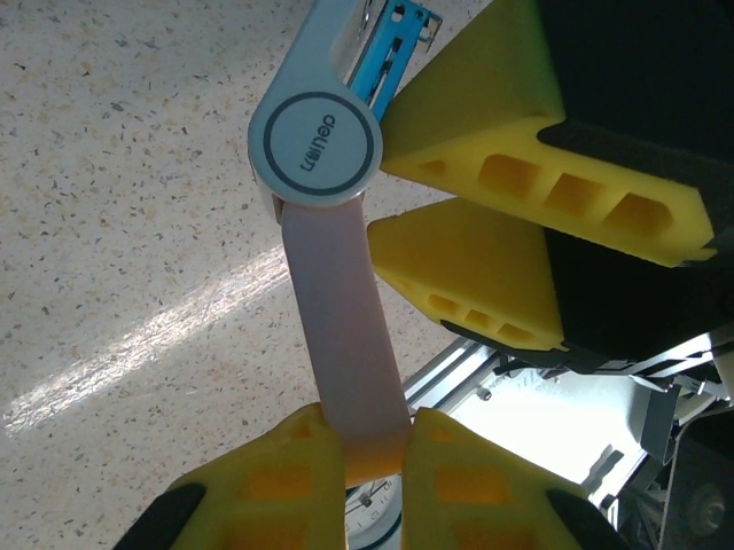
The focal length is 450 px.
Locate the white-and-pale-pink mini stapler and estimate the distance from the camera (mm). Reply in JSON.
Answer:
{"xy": [344, 332], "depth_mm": 84}

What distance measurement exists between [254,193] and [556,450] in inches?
21.50

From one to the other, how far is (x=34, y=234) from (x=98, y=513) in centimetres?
15.8

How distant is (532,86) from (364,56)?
0.05m

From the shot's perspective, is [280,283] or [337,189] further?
[280,283]

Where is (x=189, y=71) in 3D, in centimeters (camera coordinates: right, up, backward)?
(-8.3, 9.5, -20.7)

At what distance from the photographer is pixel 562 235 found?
0.449 ft

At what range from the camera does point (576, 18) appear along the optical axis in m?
0.07

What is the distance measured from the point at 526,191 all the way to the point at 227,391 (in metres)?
0.23

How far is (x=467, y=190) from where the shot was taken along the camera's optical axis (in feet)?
0.29

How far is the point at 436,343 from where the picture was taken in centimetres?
37.3

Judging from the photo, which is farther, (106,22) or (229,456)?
(106,22)

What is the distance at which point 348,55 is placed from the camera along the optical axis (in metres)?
0.10

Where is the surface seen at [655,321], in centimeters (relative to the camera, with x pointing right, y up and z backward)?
(7.7, -1.2, -11.7)

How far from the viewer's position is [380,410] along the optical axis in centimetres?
8.3

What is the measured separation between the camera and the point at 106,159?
0.20 m

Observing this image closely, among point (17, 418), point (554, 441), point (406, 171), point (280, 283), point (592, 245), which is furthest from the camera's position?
point (554, 441)

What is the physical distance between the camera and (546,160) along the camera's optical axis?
0.07 m
